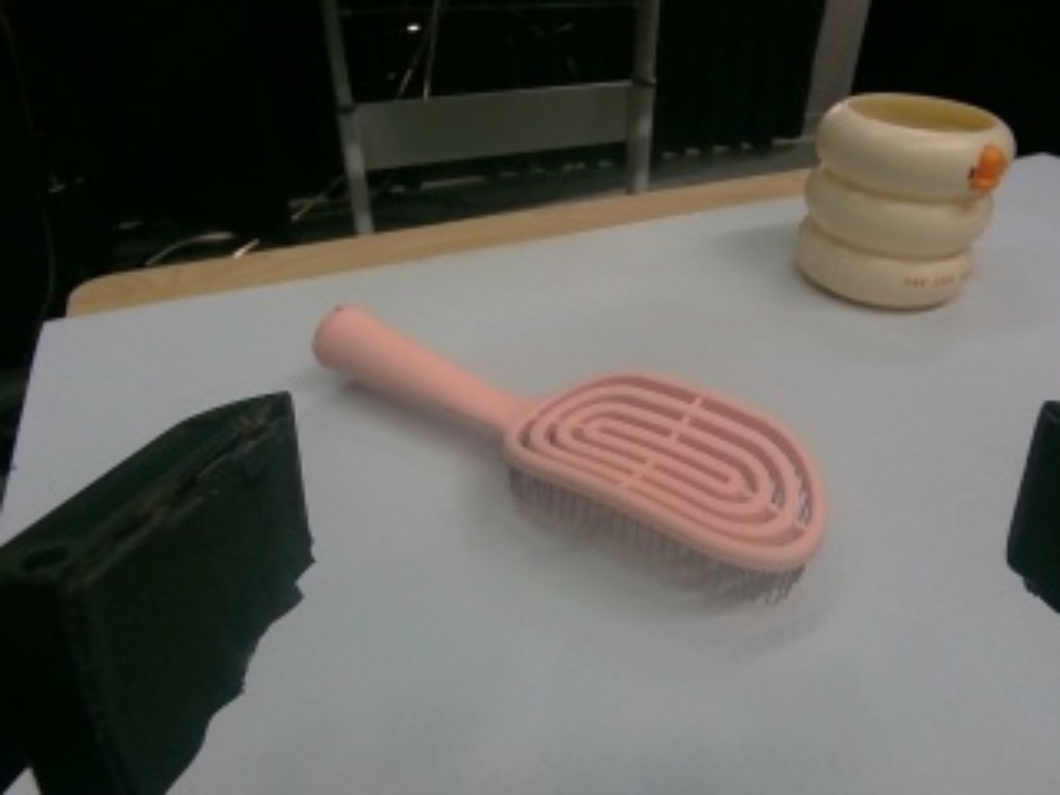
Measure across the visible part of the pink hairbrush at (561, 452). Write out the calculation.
Actual size ≈ 5.7 cm
Endpoints: (536, 509), (594, 379)
Apparent size = √((594 - 536)² + (509 - 379)²) = 142 px
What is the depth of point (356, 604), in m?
0.237
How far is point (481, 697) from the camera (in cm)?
21.2
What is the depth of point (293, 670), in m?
0.217
